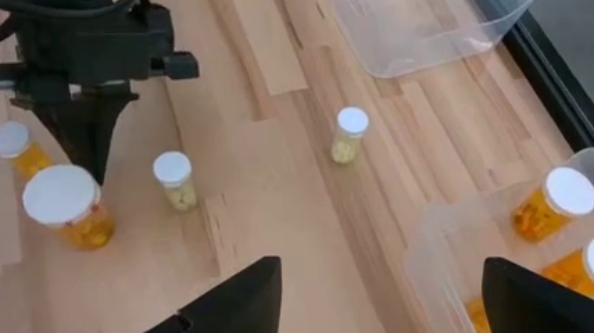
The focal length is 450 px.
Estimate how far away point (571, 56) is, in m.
1.880
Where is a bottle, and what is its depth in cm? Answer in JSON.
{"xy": [63, 193], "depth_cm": 30.9}
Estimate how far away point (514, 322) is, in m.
0.090
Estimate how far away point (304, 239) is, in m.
0.395
